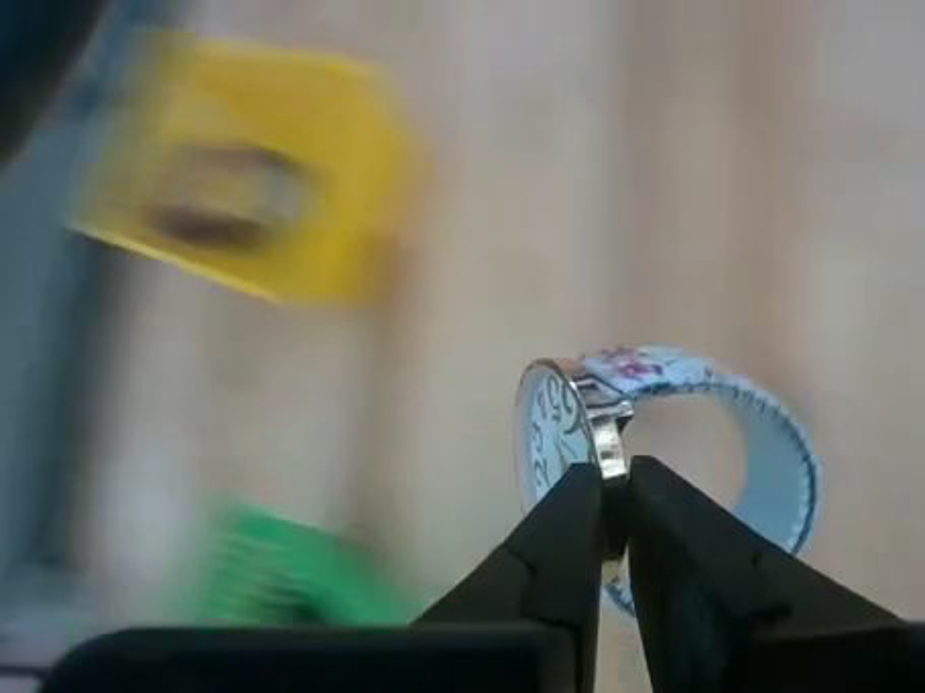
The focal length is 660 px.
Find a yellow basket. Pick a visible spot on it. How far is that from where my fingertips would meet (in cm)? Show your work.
Where the fingertips would meet: pixel (618, 487), depth ≈ 11.0 cm
Yellow basket: pixel (249, 185), depth ≈ 32.2 cm
Ahead = object depth − fingertip depth = 32.2 − 11.0 = 21.2 cm
Right of the fingertips ≈ -16.2 cm
Down from the fingertips ≈ -11.0 cm
Straight-line distance = √(ahead² + right² + down²) = √(21.2² + (-16.2)² + (-11.0)²) = 28.9 cm
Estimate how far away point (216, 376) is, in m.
0.370
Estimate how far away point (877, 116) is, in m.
0.256
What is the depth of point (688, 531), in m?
0.077
